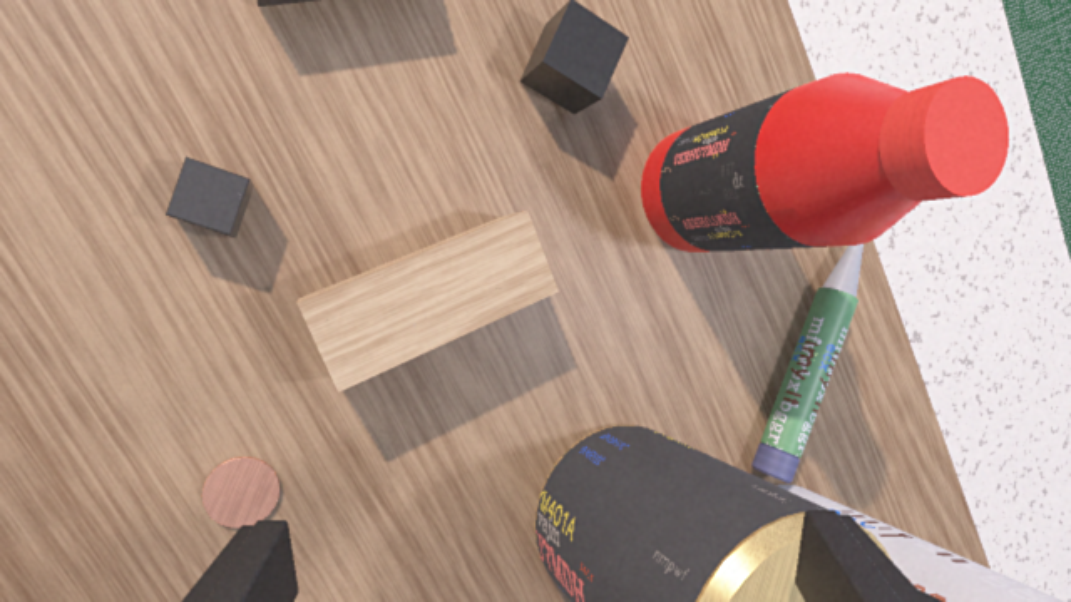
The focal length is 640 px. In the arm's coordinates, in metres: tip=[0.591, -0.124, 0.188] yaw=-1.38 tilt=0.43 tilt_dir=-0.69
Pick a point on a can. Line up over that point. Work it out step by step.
Can: at (666, 524)
Going straight down, the gripper lands at: (439, 428)
Error right in the picture: about 0.048 m
Error up in the picture: about -0.013 m
Picture right, in the arm's axes = (cos(yaw), sin(yaw)) = (cos(-1.38), sin(-1.38)) = (0.190, -0.982)
Picture up, in the arm's axes = (-sin(yaw), cos(yaw)) = (0.982, 0.190)
Move = error right * picture right + error up * picture up = 0.048 * (0.190, -0.982) + (-0.013) * (0.982, 0.190) = (-0.004, -0.050) m
Target = tip + move = (0.591, -0.124) + (-0.004, -0.050) = (0.587, -0.174) m
Distance to move = sqrt((-0.004)^2 + (-0.050)^2) = 0.050 m
Lined up already (within 0.02 m)? 0.050 >= 0.02, so no
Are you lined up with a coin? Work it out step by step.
Coin: at (241, 492)
Going straight down, the gripper lands at: (439, 428)
Error right in the picture: about -0.068 m
Error up in the picture: about -0.014 m
Picture right, in the arm's axes = (cos(yaw), sin(yaw)) = (cos(-1.38), sin(-1.38)) = (0.190, -0.982)
Picture up, in the arm's axes = (-sin(yaw), cos(yaw)) = (0.982, 0.190)
Move = error right * picture right + error up * picture up = -0.068 * (0.190, -0.982) + (-0.014) * (0.982, 0.190) = (-0.027, 0.064) m
Target = tip + move = (0.591, -0.124) + (-0.027, 0.064) = (0.564, -0.060) m
Distance to move = sqrt((-0.027)^2 + 0.064^2) = 0.069 m
Lined up (within 0.02 m)? 0.069 >= 0.02, so no
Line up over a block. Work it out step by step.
Block: at (427, 298)
Going straight down, the gripper lands at: (439, 428)
Error right in the picture: about -0.010 m
Error up in the picture: about 0.051 m
Picture right, in the arm's axes = (cos(yaw), sin(yaw)) = (cos(-1.38), sin(-1.38)) = (0.190, -0.982)
Picture up, in the arm's axes = (-sin(yaw), cos(yaw)) = (0.982, 0.190)
Move = error right * picture right + error up * picture up = -0.010 * (0.190, -0.982) + 0.051 * (0.982, 0.190) = (0.048, 0.020) m
Target = tip + move = (0.591, -0.124) + (0.048, 0.020) = (0.639, -0.104) m
Distance to move = sqrt(0.048^2 + 0.020^2) = 0.052 m
Lined up already (within 0.02 m)? 0.052 >= 0.02, so no
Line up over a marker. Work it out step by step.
Marker: at (810, 370)
Going straight down, the gripper lands at: (439, 428)
Error right in the picture: about 0.160 m
Error up in the picture: about 0.014 m
Picture right, in the arm's axes = (cos(yaw), sin(yaw)) = (cos(-1.38), sin(-1.38)) = (0.190, -0.982)
Picture up, in the arm's axes = (-sin(yaw), cos(yaw)) = (0.982, 0.190)
Move = error right * picture right + error up * picture up = 0.160 * (0.190, -0.982) + 0.014 * (0.982, 0.190) = (0.044, -0.154) m
Target = tip + move = (0.591, -0.124) + (0.044, -0.154) = (0.635, -0.278) m
Distance to move = sqrt(0.044^2 + (-0.154)^2) = 0.160 m
Lined up already (within 0.02 m)? 0.160 >= 0.02, so no
